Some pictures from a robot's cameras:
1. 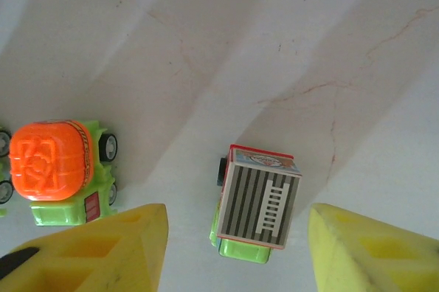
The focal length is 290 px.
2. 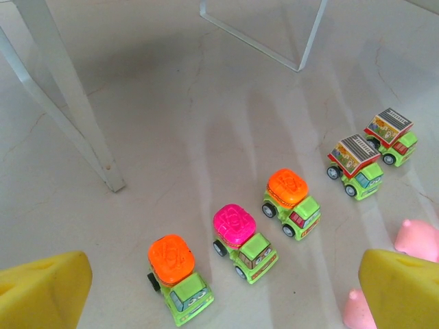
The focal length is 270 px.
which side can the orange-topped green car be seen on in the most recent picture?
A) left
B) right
B)
